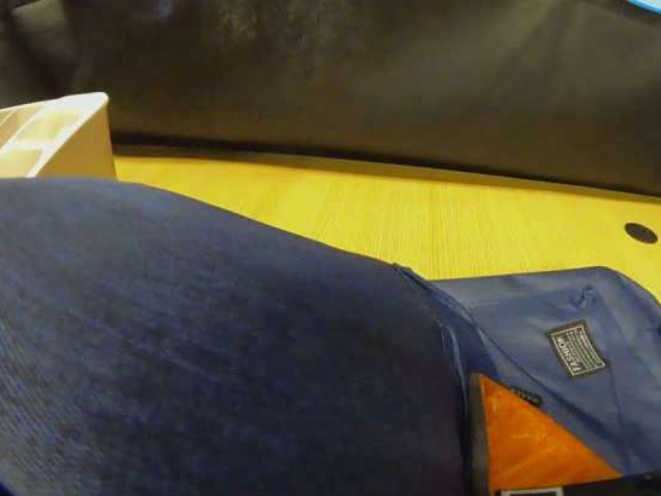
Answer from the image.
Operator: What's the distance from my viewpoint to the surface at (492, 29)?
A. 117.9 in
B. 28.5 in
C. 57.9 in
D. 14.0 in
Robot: D
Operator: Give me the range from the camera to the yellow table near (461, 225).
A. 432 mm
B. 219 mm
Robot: A
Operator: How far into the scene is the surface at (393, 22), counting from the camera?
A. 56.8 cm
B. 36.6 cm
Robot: B
